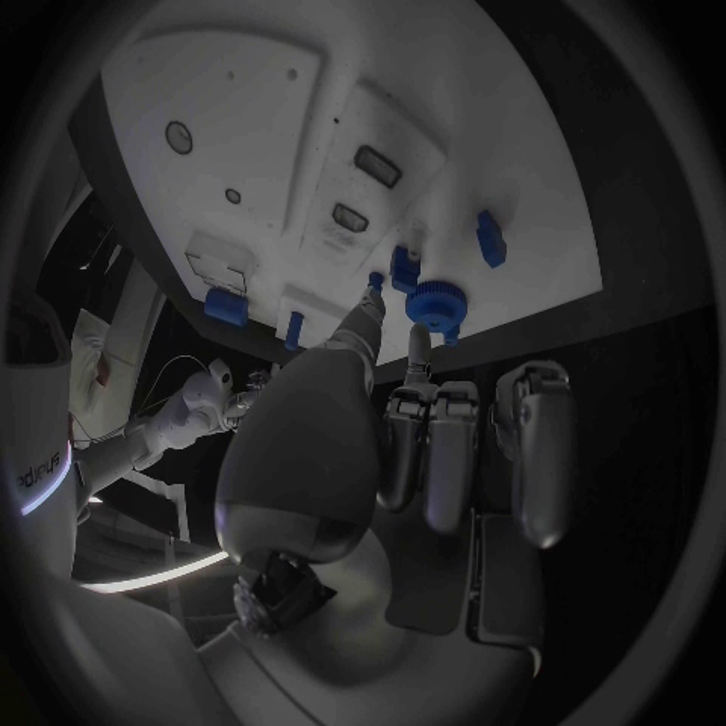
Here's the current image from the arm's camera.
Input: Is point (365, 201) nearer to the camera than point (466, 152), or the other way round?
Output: Point (466, 152)
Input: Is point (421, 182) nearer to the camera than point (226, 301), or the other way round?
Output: Point (421, 182)
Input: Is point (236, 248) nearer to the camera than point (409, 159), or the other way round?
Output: Point (409, 159)
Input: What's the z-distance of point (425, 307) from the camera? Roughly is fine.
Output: 7 inches
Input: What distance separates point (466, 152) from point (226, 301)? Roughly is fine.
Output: 11 inches
